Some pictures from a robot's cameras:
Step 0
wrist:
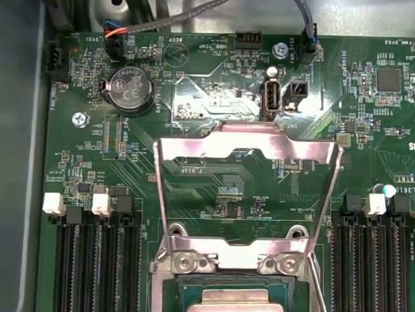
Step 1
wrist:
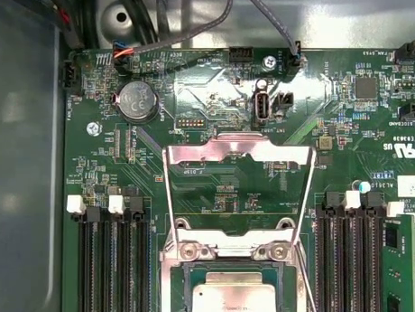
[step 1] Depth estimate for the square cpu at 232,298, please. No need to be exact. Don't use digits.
seventeen centimetres
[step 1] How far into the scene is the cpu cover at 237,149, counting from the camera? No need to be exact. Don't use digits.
fourteen centimetres
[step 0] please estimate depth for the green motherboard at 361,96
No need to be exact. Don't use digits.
seventeen centimetres
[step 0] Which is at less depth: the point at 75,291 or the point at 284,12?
the point at 75,291
